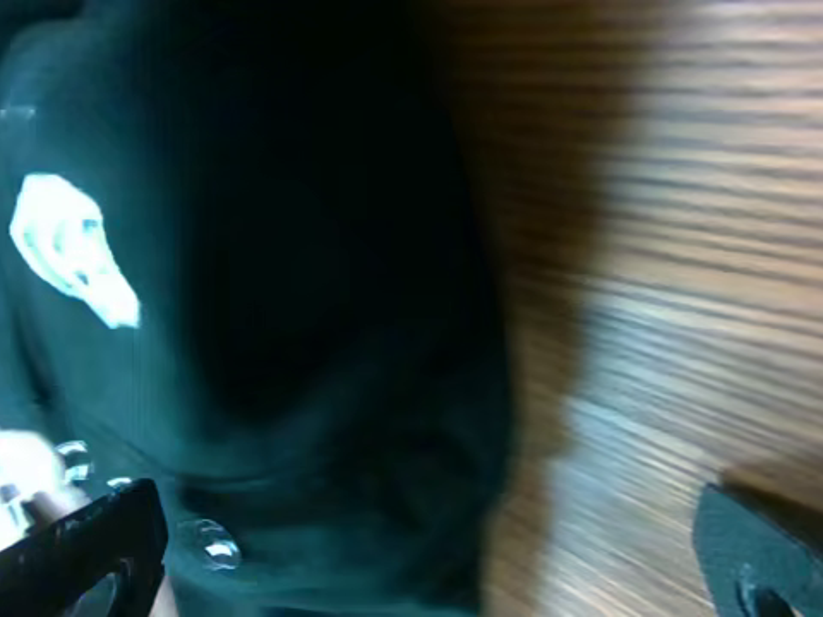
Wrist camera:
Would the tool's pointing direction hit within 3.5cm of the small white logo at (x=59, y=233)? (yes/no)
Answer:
No
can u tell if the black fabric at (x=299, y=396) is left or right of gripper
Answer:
Left
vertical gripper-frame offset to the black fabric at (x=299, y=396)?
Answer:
Up: 2.3cm
